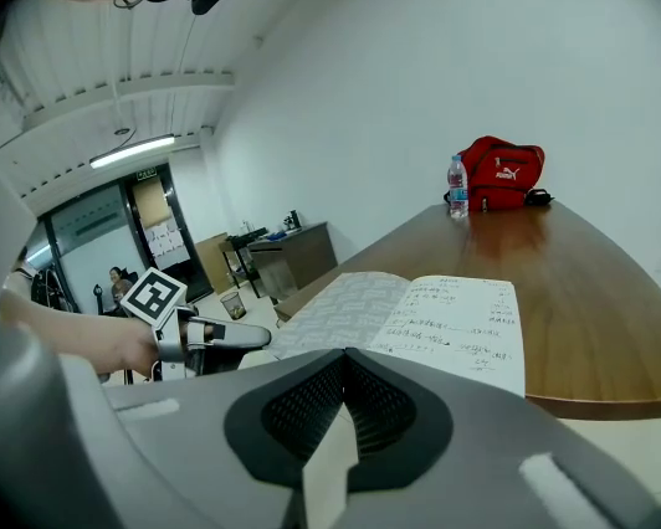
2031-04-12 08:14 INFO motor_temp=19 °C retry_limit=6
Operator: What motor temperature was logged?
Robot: The logged motor temperature was 19 °C.
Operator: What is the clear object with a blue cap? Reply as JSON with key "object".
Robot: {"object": "plastic bottle"}
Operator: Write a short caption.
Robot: Gripper's view of an office table
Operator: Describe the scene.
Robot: A wide-angle view shows an office-like room with white walls, a wooden table in front and a desk further back. On the table are an open notebook with handwriting, a clear bottle and a red bag. A gripper fills the bottom of the view, and an arm with a square black-and-white marker near the hand is on the left.
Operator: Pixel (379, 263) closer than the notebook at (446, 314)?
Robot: no
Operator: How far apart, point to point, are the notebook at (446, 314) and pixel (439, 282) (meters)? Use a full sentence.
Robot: A string stretched from the notebook at (446, 314) to pixel (439, 282) would measure 0.072 m.
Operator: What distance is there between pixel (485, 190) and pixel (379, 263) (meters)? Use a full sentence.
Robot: Between pixel (485, 190) and pixel (379, 263), the distance is 0.529 m.
